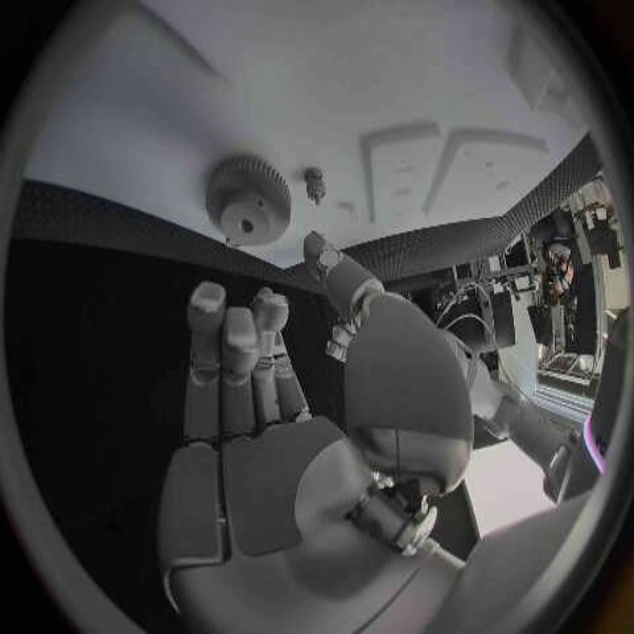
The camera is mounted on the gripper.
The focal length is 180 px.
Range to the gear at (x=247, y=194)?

91 millimeters

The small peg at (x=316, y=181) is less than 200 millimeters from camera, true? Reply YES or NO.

YES

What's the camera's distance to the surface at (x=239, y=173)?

85 millimeters

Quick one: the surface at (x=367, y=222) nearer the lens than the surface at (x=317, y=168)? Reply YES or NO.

NO

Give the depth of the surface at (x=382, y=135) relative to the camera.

83 millimeters

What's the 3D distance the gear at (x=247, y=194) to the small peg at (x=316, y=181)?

48 millimeters

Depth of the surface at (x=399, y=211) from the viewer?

169 millimeters

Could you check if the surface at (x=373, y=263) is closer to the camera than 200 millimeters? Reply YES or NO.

NO

